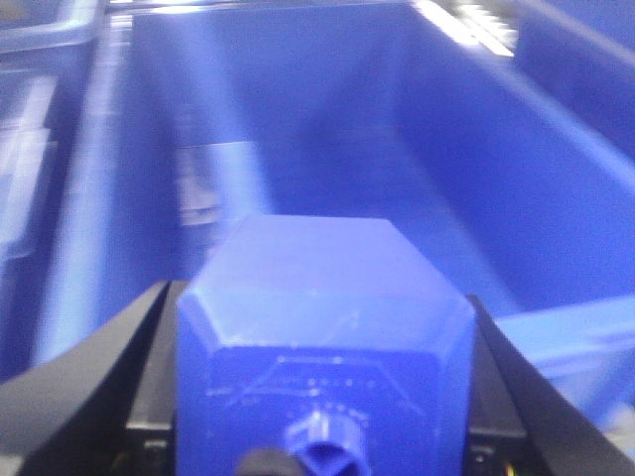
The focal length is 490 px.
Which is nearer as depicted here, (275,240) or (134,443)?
(134,443)

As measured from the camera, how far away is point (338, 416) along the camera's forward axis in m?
0.07

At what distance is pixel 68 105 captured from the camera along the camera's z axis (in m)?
0.44

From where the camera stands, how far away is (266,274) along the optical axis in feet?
0.27

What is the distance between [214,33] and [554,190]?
1.273ft

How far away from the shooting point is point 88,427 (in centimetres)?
6.7

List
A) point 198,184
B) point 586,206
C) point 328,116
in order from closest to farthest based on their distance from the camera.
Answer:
point 586,206, point 198,184, point 328,116

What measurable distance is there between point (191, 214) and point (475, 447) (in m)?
0.49

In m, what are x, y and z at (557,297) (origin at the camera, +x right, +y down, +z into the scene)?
(0.198, 0.065, 0.390)

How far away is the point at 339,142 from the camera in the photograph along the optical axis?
643mm

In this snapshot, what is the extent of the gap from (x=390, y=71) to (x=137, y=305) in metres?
0.57

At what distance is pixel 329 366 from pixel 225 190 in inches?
20.11

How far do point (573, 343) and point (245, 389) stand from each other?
0.21 metres

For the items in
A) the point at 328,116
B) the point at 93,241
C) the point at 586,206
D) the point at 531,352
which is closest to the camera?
the point at 531,352

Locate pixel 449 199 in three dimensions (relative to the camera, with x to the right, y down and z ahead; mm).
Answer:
(157, -18, 537)

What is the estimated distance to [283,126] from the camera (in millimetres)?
639

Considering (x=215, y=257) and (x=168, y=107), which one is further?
(x=168, y=107)

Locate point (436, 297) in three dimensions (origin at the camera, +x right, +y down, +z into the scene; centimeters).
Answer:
(2.0, 1.2, 7.5)

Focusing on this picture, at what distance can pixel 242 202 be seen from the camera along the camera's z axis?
55.0 centimetres

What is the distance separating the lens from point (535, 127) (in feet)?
1.28

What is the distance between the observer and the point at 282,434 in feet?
0.23

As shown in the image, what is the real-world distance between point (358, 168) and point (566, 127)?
26.9 cm

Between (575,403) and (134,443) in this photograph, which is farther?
(575,403)
